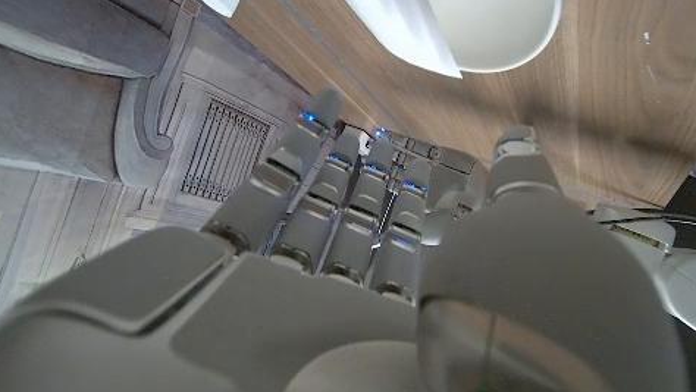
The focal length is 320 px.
What is the depth value of the spot at (65, 62) in millimetres? Tell me briefly.
524 millimetres from the camera.
What's the depth to the spot at (303, 21) in millimetres? Answer in a sentence.
The spot at (303, 21) sits about 467 millimetres away.
How far is it from the spot at (303, 21) over to the spot at (538, 72) in millimetres? Tell me briefly.
Just about 320 millimetres.
